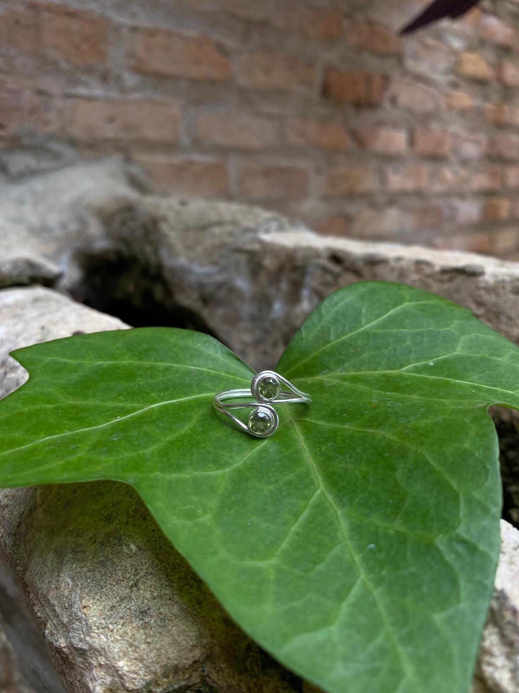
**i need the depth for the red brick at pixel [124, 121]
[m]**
1.561 m from the camera.

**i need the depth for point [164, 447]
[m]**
0.786 m from the camera.

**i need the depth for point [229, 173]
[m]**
1.757 m from the camera.

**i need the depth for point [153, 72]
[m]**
1.579 m from the camera.

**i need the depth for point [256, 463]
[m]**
0.786 m from the camera.

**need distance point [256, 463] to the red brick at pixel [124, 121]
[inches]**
I get 38.5 in.

